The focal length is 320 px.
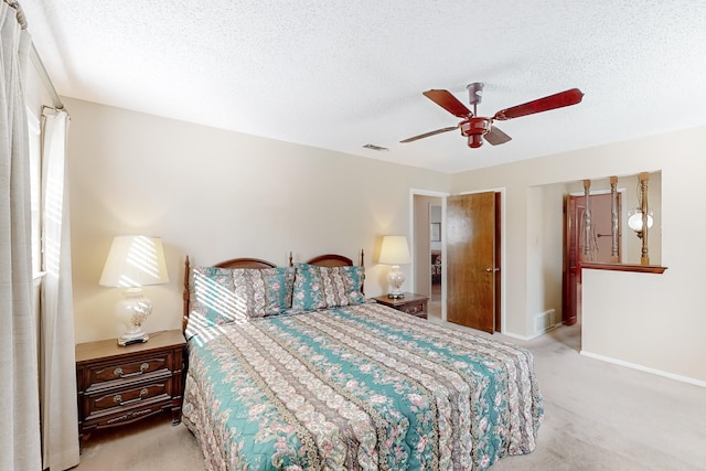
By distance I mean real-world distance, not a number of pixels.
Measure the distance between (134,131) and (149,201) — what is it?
1.94ft

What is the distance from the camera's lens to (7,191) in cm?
96

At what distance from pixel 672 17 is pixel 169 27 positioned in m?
2.45

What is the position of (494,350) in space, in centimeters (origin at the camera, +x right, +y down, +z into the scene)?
(93, 75, 208)

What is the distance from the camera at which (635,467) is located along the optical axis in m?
1.94

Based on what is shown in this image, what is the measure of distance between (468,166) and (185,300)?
400cm

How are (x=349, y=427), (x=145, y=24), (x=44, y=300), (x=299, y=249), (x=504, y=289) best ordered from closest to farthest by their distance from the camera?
(x=349, y=427)
(x=145, y=24)
(x=44, y=300)
(x=299, y=249)
(x=504, y=289)

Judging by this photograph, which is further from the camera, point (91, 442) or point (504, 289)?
point (504, 289)

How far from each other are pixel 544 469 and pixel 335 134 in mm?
3098

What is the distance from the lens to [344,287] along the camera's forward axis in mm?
3361

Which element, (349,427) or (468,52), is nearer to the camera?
(349,427)

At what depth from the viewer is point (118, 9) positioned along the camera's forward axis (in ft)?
4.85

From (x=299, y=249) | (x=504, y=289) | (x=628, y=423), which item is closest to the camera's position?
(x=628, y=423)

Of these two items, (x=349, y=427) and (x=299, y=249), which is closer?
(x=349, y=427)

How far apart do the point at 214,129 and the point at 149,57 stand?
1185 millimetres

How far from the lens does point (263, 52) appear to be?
71.9 inches

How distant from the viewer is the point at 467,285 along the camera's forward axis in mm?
4742

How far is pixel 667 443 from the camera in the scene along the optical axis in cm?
216

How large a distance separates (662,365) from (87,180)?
554 cm

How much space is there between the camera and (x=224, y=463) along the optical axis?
4.58 feet

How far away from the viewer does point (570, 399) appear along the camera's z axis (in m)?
2.74

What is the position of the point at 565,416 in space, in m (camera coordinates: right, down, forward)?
(1.67, 1.42, 2.49)

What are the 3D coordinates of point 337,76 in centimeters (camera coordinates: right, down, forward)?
(-11, -105, 210)
